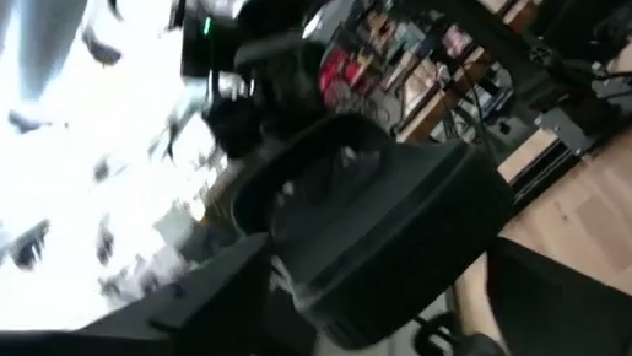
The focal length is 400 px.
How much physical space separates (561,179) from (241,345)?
28.13 inches

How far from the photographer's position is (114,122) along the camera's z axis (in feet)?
12.605

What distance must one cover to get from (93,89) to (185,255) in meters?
1.762

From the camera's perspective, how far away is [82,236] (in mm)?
4077

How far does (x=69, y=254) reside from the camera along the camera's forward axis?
13.156 feet

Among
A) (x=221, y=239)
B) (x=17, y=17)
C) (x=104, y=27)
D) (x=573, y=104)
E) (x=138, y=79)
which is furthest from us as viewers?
(x=221, y=239)

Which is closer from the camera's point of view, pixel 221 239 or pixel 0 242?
pixel 0 242

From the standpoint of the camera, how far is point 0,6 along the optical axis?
2.341 metres

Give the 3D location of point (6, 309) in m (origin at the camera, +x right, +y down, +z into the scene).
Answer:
(-2.763, 1.187, 3.755)

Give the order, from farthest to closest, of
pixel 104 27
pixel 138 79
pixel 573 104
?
pixel 138 79
pixel 104 27
pixel 573 104

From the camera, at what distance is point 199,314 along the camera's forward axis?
0.065 meters

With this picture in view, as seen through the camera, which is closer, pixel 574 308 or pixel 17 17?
pixel 574 308

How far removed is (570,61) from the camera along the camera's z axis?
0.588 meters

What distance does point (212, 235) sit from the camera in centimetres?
433.7

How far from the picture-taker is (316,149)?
0.198m

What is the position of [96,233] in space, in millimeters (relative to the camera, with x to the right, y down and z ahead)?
(-2177, 559, 4122)

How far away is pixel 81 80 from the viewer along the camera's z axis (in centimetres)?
334.0

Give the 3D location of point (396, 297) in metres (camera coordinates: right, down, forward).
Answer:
(0.023, 0.034, 0.110)

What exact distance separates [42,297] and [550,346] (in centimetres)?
473.8

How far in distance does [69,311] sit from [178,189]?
1518mm

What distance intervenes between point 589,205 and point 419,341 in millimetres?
348

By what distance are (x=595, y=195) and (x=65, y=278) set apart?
4522 mm

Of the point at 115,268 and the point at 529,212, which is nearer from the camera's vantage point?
the point at 529,212
